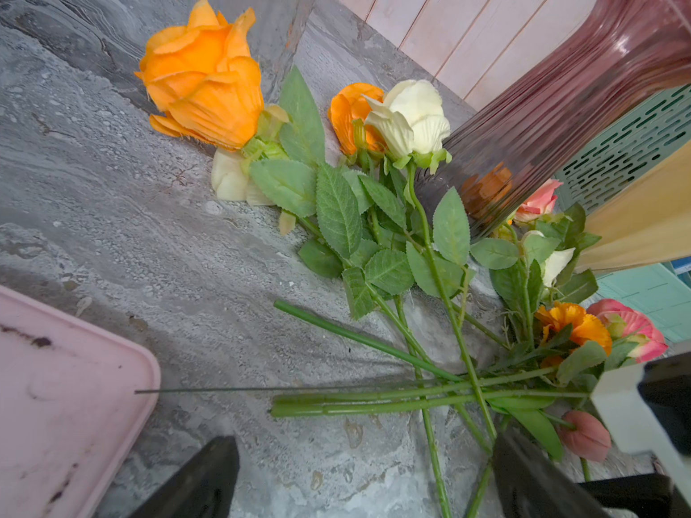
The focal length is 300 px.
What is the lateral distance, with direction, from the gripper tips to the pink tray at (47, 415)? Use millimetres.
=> Left: 114mm.
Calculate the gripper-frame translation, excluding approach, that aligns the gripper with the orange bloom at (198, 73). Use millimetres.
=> Left: 78mm, then up: 103mm.
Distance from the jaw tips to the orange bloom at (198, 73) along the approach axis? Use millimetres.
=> 102mm.
